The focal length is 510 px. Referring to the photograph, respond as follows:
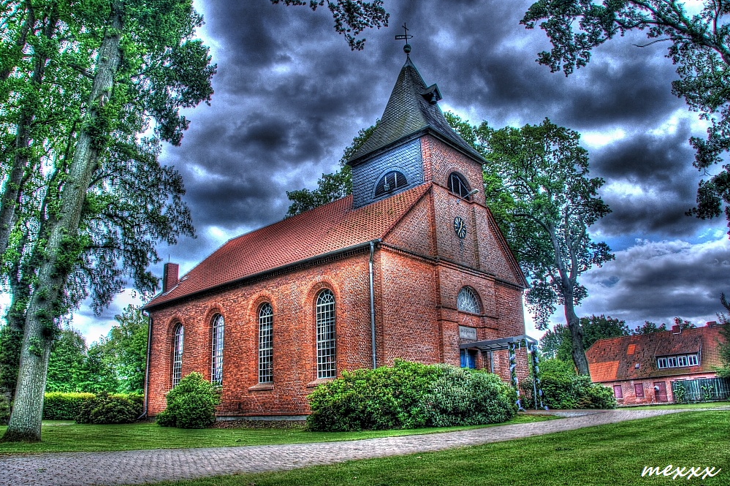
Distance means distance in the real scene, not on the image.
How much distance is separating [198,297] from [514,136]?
18414 mm

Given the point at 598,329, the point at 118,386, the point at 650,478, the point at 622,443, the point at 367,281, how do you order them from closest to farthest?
1. the point at 650,478
2. the point at 622,443
3. the point at 367,281
4. the point at 118,386
5. the point at 598,329

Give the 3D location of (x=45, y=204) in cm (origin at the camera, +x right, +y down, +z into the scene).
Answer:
(-1050, -125, 1678)

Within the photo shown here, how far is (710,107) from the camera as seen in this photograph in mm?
14755

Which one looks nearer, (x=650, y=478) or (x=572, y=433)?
(x=650, y=478)

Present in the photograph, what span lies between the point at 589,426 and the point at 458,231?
10851 millimetres

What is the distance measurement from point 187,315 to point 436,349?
507 inches

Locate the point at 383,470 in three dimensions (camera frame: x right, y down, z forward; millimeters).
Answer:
(235, 2800, 6286)

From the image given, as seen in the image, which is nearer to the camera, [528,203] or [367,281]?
[367,281]

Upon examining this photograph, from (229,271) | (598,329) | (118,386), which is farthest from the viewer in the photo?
(598,329)

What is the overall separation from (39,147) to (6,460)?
11.5m

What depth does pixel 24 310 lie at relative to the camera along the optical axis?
14022mm

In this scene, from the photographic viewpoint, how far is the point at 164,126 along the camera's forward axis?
18915mm

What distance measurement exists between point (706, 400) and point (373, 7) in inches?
1555

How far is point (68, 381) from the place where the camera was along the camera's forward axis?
34048 millimetres

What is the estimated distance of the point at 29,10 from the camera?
1714 centimetres

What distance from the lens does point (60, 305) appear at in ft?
40.9

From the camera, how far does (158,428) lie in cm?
1874

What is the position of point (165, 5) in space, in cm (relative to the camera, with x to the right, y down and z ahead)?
(-610, -726, 1564)

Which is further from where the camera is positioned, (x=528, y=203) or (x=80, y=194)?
(x=528, y=203)

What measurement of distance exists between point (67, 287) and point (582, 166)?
2462 centimetres

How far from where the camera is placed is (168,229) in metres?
19.5

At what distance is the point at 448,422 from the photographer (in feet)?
46.1
